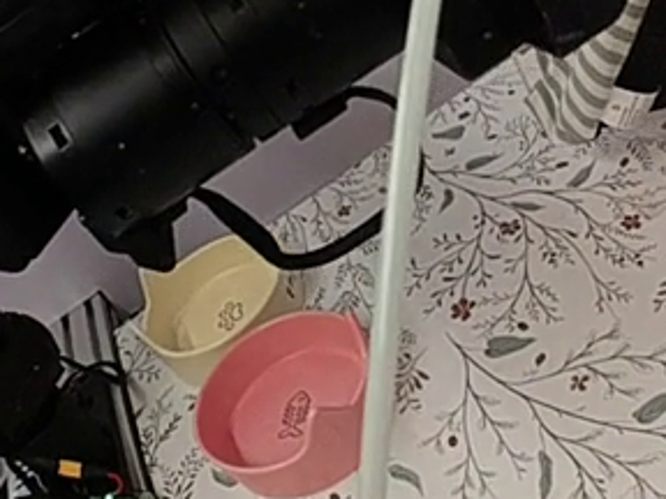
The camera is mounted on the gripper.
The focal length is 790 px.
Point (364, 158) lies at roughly 78.9 cm from the camera.
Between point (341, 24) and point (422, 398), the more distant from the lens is point (422, 398).
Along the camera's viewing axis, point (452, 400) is 47.2 cm out.
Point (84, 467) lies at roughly 50.3 cm from the camera.
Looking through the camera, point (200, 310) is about 64.3 cm away.
